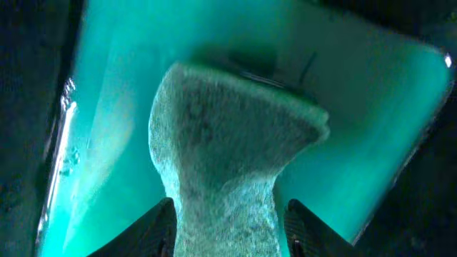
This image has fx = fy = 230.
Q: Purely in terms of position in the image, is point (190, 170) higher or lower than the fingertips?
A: higher
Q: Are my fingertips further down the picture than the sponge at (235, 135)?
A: yes
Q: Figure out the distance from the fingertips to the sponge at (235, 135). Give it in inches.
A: 1.2 in
